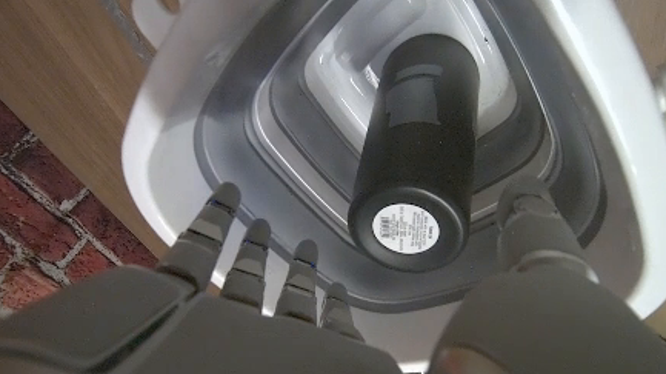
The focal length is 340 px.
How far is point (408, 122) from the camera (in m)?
0.21
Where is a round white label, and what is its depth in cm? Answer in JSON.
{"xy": [405, 223], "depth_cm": 19.1}
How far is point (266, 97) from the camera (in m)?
0.26
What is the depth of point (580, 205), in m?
0.19
